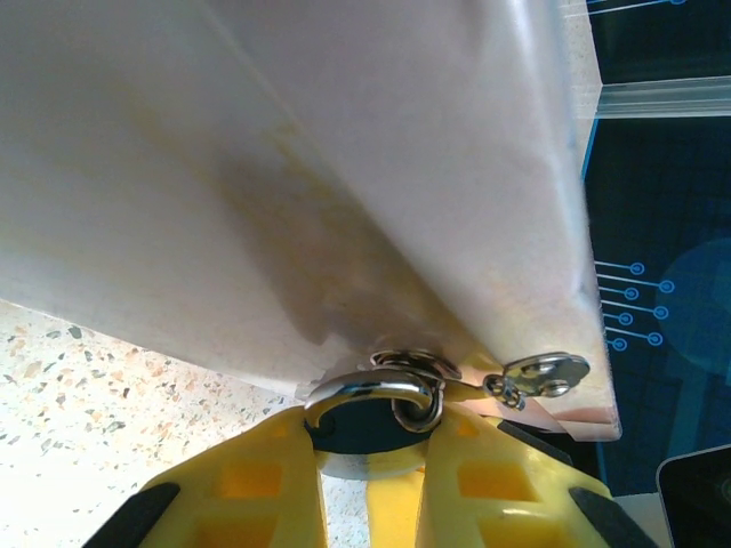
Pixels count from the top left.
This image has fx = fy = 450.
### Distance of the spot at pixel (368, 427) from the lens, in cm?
8.5 cm

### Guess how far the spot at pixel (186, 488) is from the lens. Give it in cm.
6.3 cm

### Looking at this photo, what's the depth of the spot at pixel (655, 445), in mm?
573 mm

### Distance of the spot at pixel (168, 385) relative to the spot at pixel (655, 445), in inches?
25.0 in

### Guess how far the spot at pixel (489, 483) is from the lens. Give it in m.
0.069 m

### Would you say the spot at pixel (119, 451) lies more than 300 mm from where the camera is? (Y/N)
N

